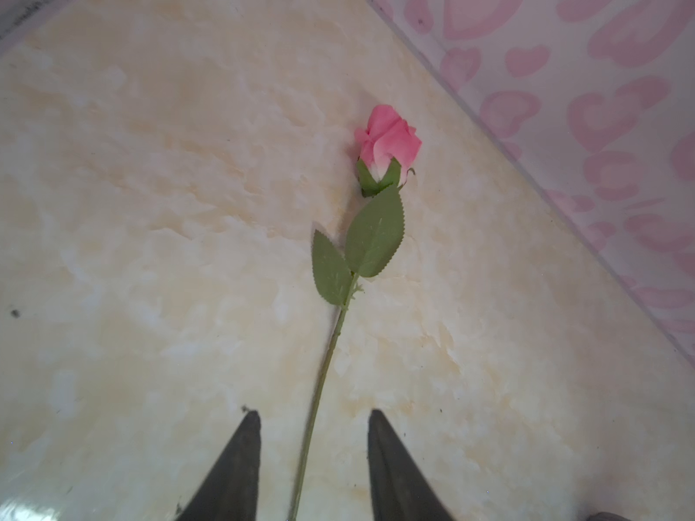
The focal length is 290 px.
Operator: Estimate the distance from the camera to the spot at x=455, y=414. Answer in cm.
Robot: The camera is separated from the spot at x=455, y=414 by 28.5 cm.
Operator: Would the spot at x=375, y=288 be farther from the viewpoint than the spot at x=126, y=102?
Robot: yes
Operator: Need the closer of the spot at x=633, y=41 and the spot at x=274, y=412 to the camera.
Robot: From the camera's viewpoint, the closer of the spot at x=633, y=41 and the spot at x=274, y=412 is the spot at x=274, y=412.
Operator: So how far away from us is the spot at x=603, y=97 in this picture? Answer in cm.
Robot: The range from the camera to the spot at x=603, y=97 is 32.5 cm.
Operator: Where along the depth axis is the spot at x=519, y=436, counting from the camera? Answer in cm.
Robot: The camera is separated from the spot at x=519, y=436 by 32.3 cm.
Operator: Any idea how far the spot at x=603, y=97 is from the spot at x=375, y=288? Answer in cm.
Robot: From the spot at x=603, y=97 to the spot at x=375, y=288 it is 29.8 cm.
